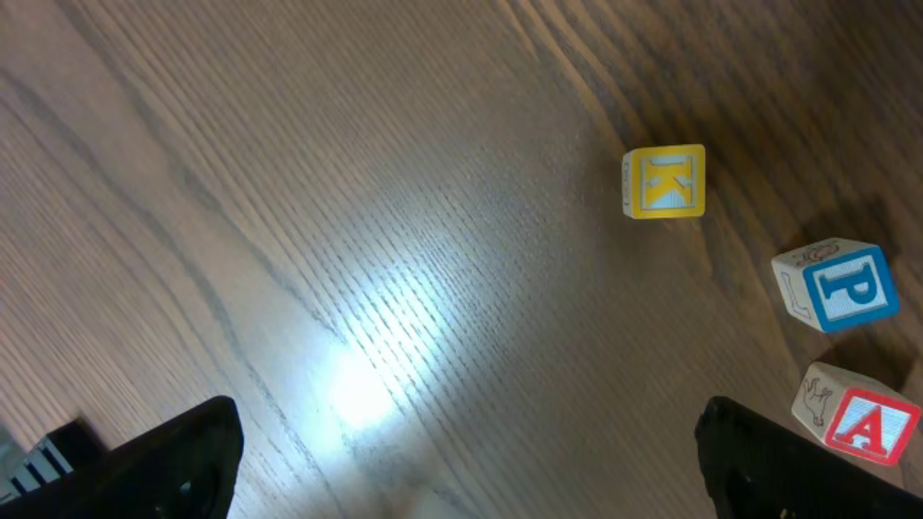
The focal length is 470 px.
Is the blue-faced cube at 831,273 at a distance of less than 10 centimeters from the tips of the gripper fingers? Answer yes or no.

no

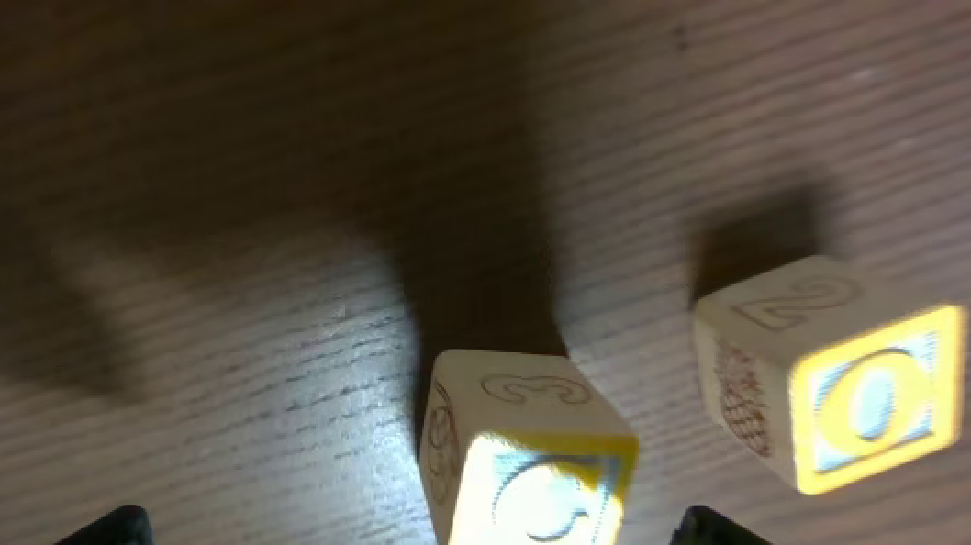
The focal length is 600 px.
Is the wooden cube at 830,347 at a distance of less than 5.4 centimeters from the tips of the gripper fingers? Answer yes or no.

no

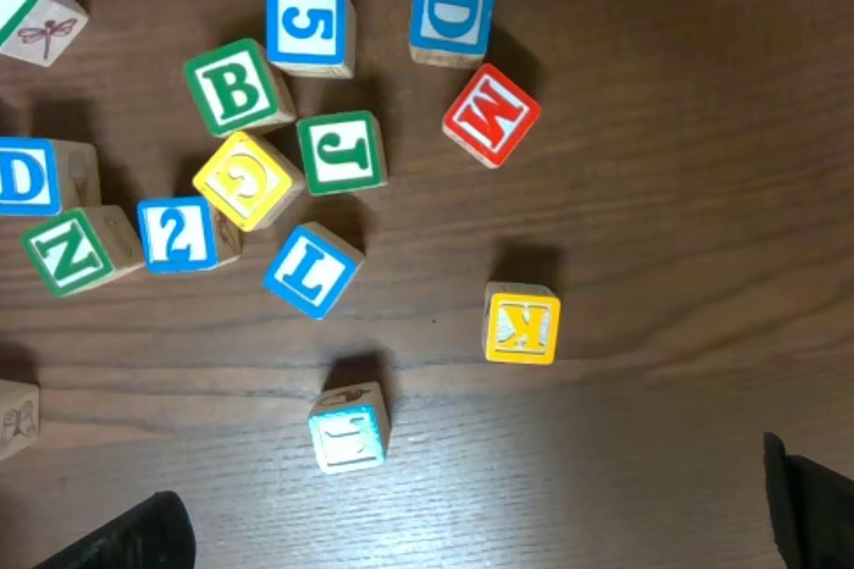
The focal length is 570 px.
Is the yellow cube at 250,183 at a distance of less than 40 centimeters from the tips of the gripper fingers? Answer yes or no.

yes

